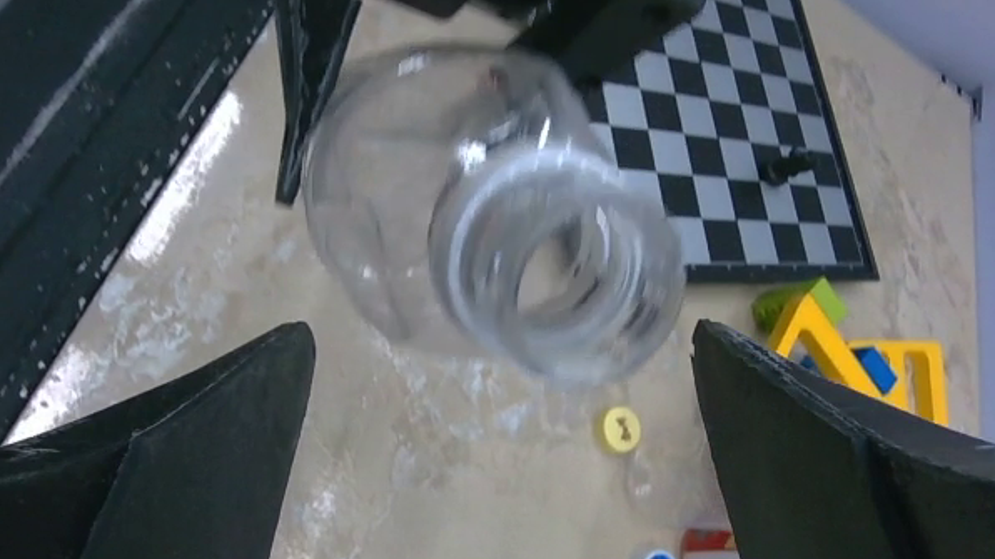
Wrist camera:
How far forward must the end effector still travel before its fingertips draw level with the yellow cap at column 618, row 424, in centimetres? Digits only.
11.1
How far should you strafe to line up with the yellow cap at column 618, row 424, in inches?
2.9 to the right
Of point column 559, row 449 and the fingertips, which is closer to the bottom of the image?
point column 559, row 449
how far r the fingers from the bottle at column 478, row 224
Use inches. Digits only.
2.5
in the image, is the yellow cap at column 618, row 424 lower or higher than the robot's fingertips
lower
